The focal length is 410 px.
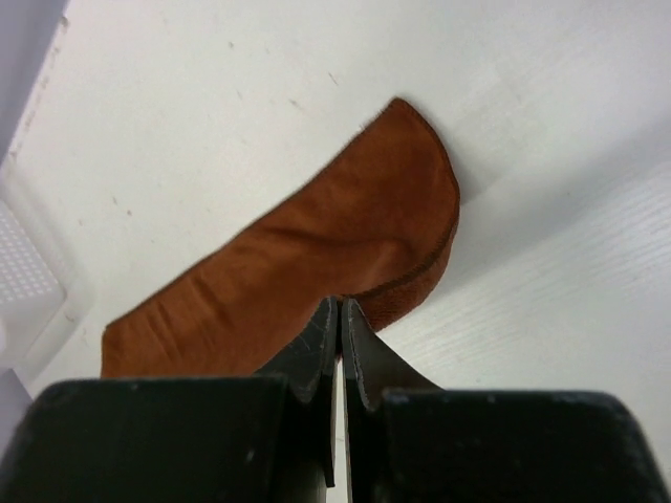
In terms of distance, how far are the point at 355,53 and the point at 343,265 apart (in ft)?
0.559

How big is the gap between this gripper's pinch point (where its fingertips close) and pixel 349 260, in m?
0.209

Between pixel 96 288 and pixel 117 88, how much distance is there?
282mm

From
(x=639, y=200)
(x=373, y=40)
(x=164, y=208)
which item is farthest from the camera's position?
(x=164, y=208)

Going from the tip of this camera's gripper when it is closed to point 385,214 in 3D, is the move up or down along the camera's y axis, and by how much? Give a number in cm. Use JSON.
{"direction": "up", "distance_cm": 5.4}

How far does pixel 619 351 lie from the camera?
0.953 feet

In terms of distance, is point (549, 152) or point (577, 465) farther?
point (549, 152)

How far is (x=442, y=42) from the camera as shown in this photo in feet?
0.935

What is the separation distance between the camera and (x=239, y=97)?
1.231 feet

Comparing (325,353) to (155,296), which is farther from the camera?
(155,296)

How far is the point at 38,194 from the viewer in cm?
57.5

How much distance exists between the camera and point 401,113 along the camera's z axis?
0.310 m

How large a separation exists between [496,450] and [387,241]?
1.017 ft

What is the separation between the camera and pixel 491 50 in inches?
10.75

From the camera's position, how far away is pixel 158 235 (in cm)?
48.1

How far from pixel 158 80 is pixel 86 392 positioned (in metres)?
0.456

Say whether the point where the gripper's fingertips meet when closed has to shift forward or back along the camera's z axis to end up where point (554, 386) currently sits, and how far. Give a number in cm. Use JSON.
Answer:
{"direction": "back", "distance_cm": 11.6}

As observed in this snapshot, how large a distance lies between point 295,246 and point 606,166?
0.252 metres

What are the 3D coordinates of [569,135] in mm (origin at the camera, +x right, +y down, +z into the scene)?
(147, -80, 267)

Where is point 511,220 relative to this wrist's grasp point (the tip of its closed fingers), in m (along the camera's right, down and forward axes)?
(0.123, -0.045, 0.149)

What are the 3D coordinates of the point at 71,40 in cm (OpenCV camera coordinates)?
(-30.3, -24.2, 45.3)

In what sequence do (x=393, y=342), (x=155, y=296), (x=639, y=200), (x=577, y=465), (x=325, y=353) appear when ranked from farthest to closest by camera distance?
(x=155, y=296) → (x=393, y=342) → (x=639, y=200) → (x=325, y=353) → (x=577, y=465)

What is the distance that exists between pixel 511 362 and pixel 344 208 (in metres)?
0.185

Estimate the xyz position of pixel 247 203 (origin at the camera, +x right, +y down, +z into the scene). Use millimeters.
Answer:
(-95, -54, 407)

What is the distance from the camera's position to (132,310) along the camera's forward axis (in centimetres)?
54.8

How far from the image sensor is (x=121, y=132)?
0.460 meters
